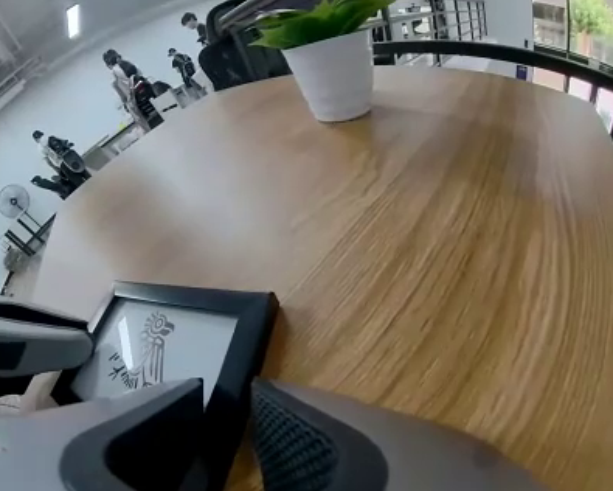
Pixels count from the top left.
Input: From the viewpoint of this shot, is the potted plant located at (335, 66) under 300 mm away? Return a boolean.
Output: true
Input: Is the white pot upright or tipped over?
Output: The white pot is standing upright.
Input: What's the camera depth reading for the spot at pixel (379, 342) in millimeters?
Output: ~108 mm
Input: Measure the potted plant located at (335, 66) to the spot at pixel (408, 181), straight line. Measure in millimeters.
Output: ~152 mm
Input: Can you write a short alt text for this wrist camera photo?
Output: A robot gripper reaches a black-framed picture on a wooden table with a potted plant, with people in the room behind.
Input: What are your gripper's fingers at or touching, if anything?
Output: The fingers are at the edge of a black picture frame, though it's hard to tell whether they have gripped it.
